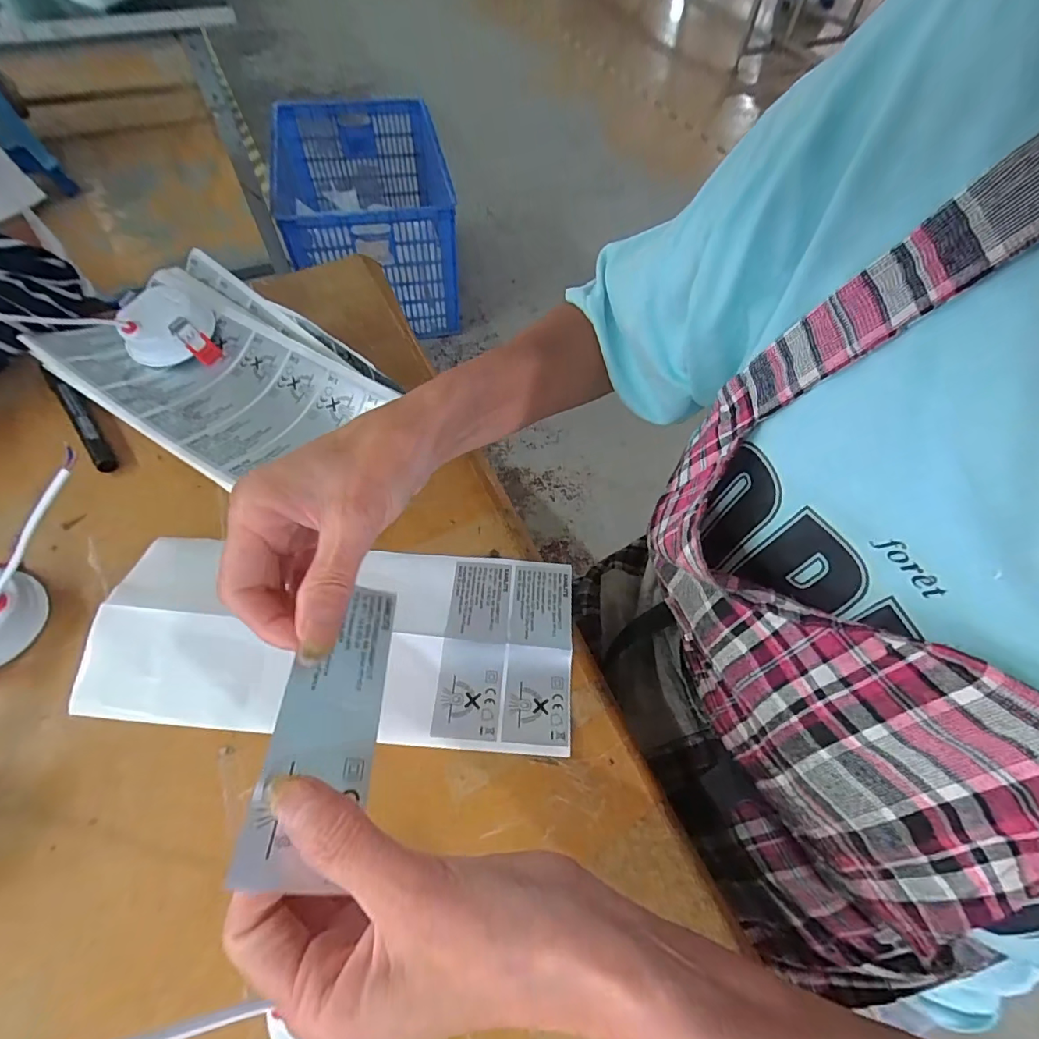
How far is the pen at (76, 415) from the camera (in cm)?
39.5
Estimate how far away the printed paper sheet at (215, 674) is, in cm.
31.7
